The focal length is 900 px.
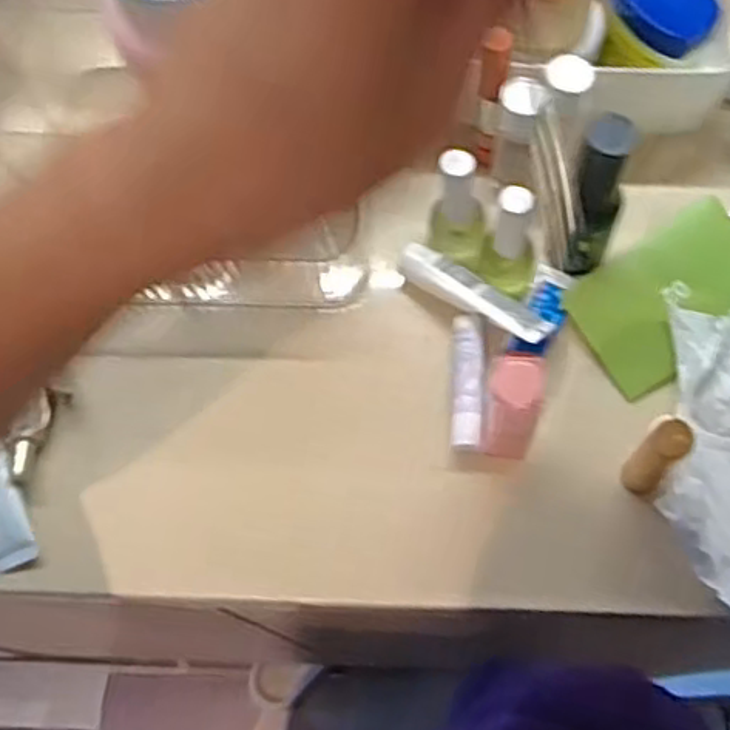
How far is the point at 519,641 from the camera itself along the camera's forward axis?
1.094m

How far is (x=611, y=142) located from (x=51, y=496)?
31.3cm

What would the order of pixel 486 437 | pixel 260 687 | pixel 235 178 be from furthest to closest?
pixel 260 687 → pixel 486 437 → pixel 235 178

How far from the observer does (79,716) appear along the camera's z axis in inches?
54.16

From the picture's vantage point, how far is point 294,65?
17.9cm

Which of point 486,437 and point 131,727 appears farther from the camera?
point 131,727

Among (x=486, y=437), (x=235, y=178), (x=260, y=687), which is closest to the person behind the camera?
(x=235, y=178)

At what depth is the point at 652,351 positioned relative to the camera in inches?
17.93

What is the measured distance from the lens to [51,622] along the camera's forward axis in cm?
140.1

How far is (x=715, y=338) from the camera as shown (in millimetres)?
437

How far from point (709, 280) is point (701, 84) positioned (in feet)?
0.338

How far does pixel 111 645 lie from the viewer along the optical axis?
1.396 metres

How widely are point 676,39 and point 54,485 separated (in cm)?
38.4

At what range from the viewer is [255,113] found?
183mm

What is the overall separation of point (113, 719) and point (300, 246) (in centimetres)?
111.1

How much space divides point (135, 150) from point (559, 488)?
30.1cm

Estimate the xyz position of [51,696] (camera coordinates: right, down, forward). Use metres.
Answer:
(-0.456, 0.491, 1.386)

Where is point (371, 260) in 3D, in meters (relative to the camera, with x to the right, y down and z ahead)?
(0.005, -0.057, 0.495)

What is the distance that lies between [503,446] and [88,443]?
20.7 cm

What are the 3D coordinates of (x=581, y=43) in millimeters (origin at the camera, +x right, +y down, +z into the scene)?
(114, -168, 468)

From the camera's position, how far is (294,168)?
19.0 cm

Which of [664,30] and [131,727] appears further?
[131,727]

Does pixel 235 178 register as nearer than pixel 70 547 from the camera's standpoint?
Yes
